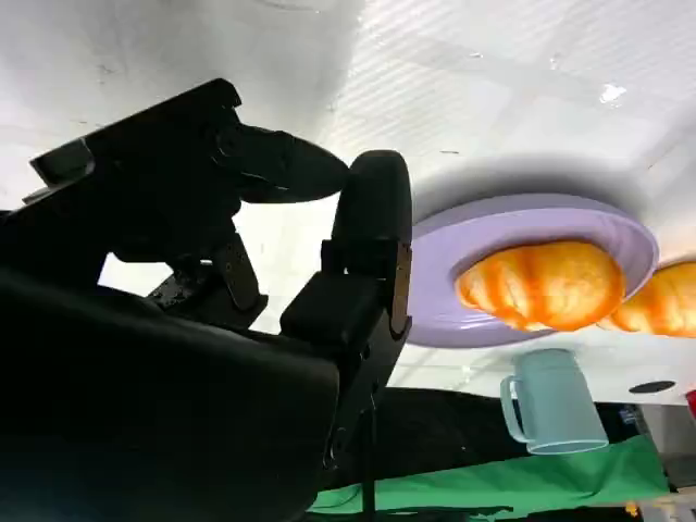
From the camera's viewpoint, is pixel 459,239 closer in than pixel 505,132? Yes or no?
No
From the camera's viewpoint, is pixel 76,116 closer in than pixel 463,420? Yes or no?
Yes
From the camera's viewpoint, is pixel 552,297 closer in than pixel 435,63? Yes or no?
No
